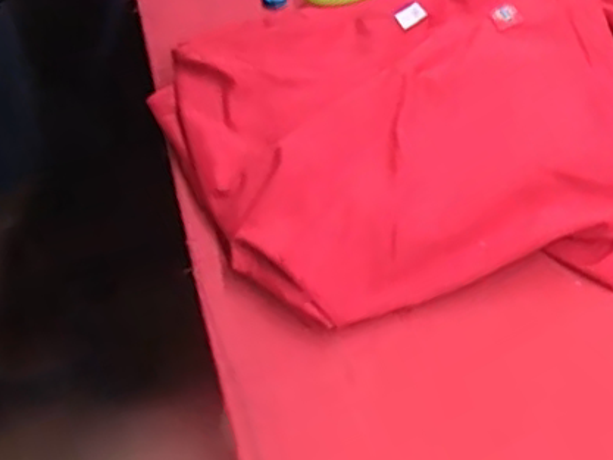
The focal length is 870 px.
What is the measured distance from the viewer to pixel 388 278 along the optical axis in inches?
20.73

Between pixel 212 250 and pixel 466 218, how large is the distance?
166 millimetres

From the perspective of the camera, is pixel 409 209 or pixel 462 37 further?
pixel 462 37

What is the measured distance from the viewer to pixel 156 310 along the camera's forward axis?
62.75 inches

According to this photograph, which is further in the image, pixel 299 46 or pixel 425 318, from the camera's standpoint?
pixel 299 46

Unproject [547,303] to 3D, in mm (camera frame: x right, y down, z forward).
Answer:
(149, 45, 523)

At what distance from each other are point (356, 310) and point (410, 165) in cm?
9.9

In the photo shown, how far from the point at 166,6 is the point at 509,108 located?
33.1cm

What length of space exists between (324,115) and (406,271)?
132 mm

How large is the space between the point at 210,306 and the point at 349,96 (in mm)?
173

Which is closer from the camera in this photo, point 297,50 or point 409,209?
point 409,209

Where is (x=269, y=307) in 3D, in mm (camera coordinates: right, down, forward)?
(-21, 47, 539)

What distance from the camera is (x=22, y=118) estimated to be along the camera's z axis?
0.794 metres

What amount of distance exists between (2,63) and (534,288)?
489mm

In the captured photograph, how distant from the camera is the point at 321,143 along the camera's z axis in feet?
1.861

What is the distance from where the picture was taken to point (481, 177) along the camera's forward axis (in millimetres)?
541

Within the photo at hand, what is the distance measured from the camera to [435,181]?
54.3 cm

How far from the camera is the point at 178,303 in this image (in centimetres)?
159.5

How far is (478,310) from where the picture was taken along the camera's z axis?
0.525 metres

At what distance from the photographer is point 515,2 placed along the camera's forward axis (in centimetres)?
62.7

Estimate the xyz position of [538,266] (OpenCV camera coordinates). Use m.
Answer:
(0.145, 0.023, 0.527)
